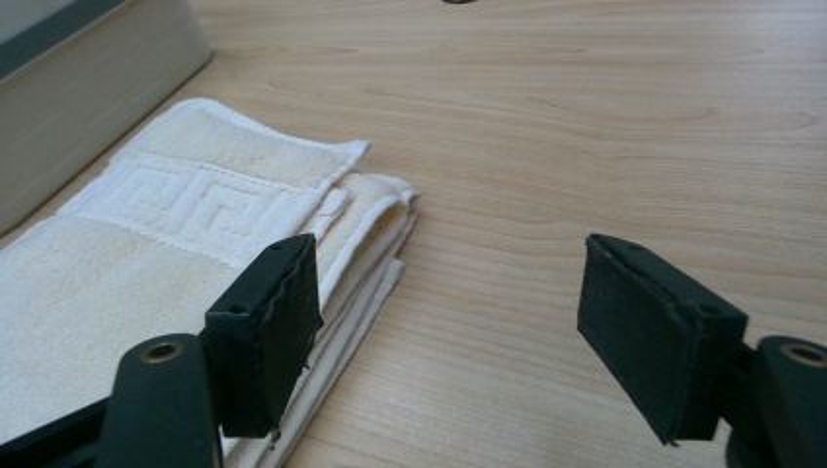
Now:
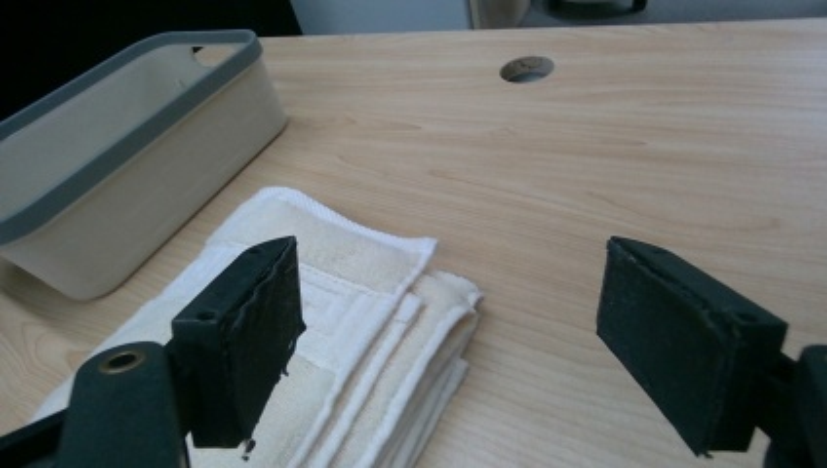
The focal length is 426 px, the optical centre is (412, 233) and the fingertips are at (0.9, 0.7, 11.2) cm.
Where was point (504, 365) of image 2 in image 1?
[441, 263]
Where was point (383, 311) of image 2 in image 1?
[305, 205]
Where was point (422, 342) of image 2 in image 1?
[348, 232]
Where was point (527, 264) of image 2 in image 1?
[466, 167]
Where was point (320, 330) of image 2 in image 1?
[237, 232]
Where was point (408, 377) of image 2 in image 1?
[333, 266]
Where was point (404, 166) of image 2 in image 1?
[339, 87]
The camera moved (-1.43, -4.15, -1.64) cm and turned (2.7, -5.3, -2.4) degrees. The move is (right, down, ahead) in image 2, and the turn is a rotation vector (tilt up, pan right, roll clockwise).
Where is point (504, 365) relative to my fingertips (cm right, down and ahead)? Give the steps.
In image 1: (441, 263)
Lens distortion: small
Corrected for the turn = (441, 263) rotated by (-2.7, 5.3, 2.4) degrees = (479, 286)
Shift in y = 286 - 365 = -79 px
Pixels from centre = 286 - 233 = 53 px
Depth = (focal length * move down - pixels from centre * move ahead) / shift = (426 * (-4.15) - 53 * (-1.64)) / (-79) = (-1767.9 - (-86.92)) / (-79) = -1680.98 / (-79) = 21.3 cm
Right of the camera = (x - centre x) * depth / focal length = (504 - 412) * 21.3 / 426 = 4.6 cm
Down from the camera = (y - centre y) * depth / focal length = (365 - 233) * 21.3 / 426 = 6.6 cm
Offset = (right, down, depth) - fingertips = (4.6, 6.6, 21.3) - (0.9, 0.7, 11.2) = (3.7, 5.9, 10.1) cm
Would closing now pinch that exact spot? no
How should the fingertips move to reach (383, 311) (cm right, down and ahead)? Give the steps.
In image 1: (305, 205)
Lens distortion: small
Corrected for the turn = (305, 205) rotated by (-2.7, 5.3, 2.4) degrees = (347, 222)
Shift in y = 222 - 311 = -89 px
Pixels from centre = 222 - 233 = -11 px
Depth = (focal length * move down - pixels from centre * move ahead) / shift = (426 * (-4.15) - (-11) * (-1.64)) / (-89) = (-1767.9 - 18.04) / (-89) = -1785.94 / (-89) = 20.1 cm
Right of the camera = (x - centre x) * depth / focal length = (383 - 412) * 20.1 / 426 = -1.4 cm
Down from the camera = (y - centre y) * depth / focal length = (311 - 233) * 20.1 / 426 = 3.7 cm
Offset = (right, down, depth) - fingertips = (-1.4, 3.7, 20.1) - (0.9, 0.7, 11.2) = (-2.3, 3.0, 8.9) cm
Would closing now pinch that exact spot? no
